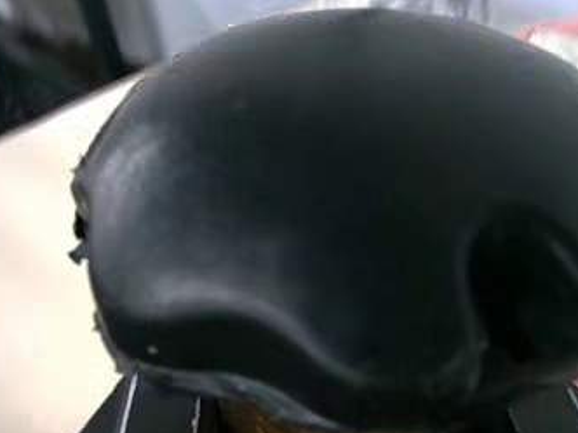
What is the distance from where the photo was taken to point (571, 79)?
6.3cm

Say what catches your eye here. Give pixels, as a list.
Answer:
- black T-handle (369, 206)

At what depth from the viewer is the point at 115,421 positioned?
6.4cm

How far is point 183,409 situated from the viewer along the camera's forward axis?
2.56 inches

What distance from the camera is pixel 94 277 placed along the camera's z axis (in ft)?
0.184
